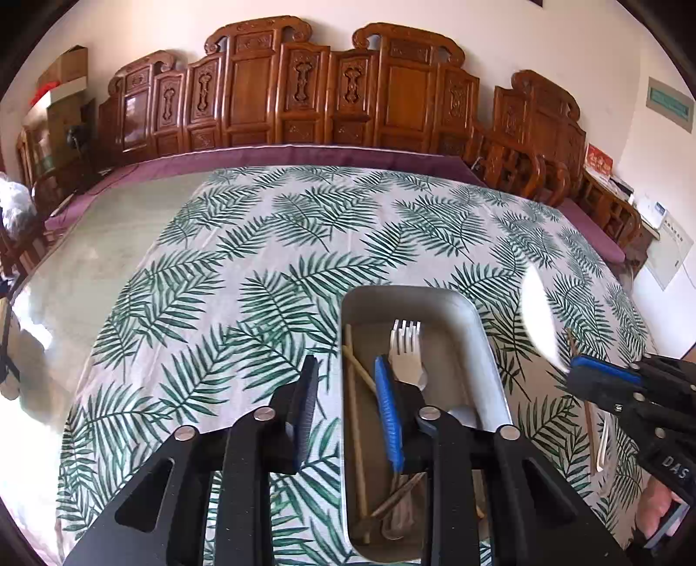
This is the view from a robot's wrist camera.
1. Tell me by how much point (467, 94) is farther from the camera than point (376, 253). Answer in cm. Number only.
54.9
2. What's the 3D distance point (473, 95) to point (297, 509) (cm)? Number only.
147.4
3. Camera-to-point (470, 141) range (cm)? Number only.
100.0
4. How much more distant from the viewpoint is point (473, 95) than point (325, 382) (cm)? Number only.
67.3
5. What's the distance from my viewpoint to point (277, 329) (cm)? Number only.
25.4
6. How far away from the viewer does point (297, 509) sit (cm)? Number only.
14.6
